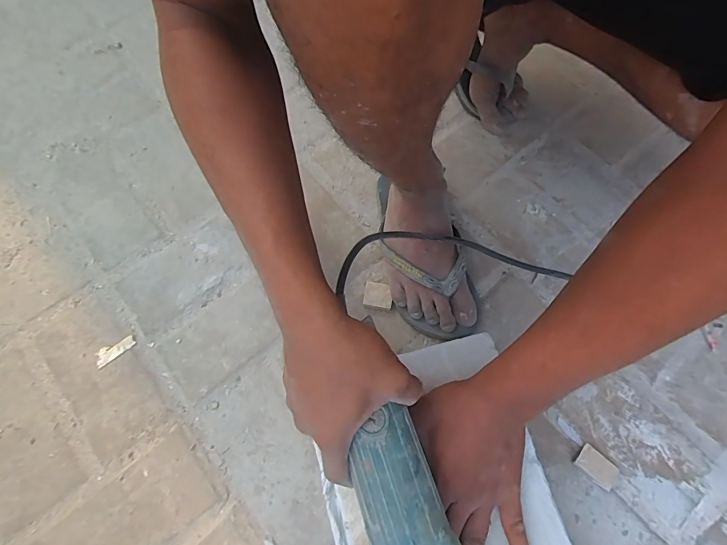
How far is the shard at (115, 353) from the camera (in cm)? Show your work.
Edge pixels: (96, 362), (133, 337)
Actual size: about 5.6 cm
Apparent size = sqrt((133 - 96)^2 + (362 - 337)^2) = 45 px
Focal length: about 390 px
Depth = focal length * actual size / apparent size = 390 * 5.6 / 45 = 48.5 cm
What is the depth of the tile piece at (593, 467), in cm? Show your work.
Edge pixels: (579, 451), (616, 484)
Actual size: about 5.3 cm
Apparent size = sqrt((616 - 579)^2 + (484 - 451)^2) = 50 px
Depth = focal length * actual size / apparent size = 390 * 5.3 / 50 = 41.3 cm
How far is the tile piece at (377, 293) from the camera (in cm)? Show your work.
Edge pixels: (363, 294), (392, 300)
Actual size: about 3.7 cm
Apparent size = sqrt((392 - 363)^2 + (300 - 294)^2) = 30 px
Depth = focal length * actual size / apparent size = 390 * 3.7 / 30 = 48.1 cm
